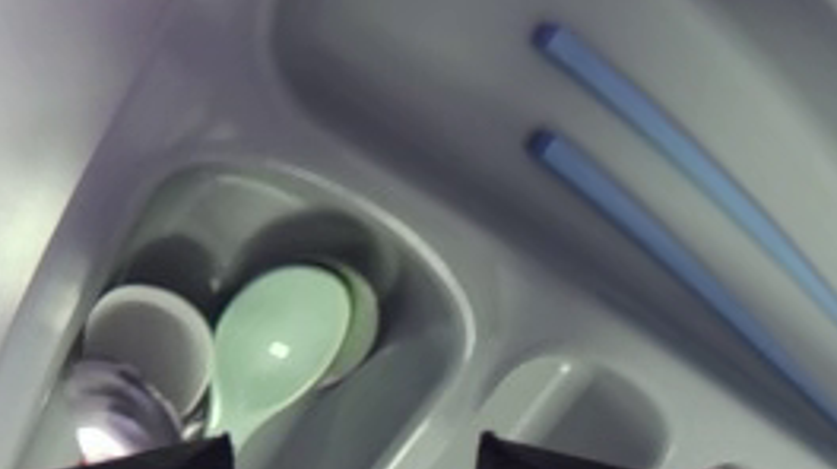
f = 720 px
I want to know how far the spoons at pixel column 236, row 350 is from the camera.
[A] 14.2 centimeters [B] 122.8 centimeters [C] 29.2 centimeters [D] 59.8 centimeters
A
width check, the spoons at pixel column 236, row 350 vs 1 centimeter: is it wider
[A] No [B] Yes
B
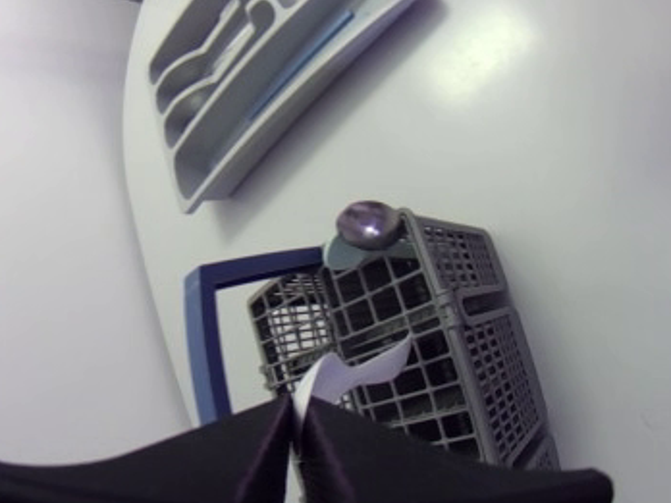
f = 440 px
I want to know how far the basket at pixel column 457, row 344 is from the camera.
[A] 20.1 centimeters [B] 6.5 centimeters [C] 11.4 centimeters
A
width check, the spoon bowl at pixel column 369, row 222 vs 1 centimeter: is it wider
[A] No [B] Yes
B
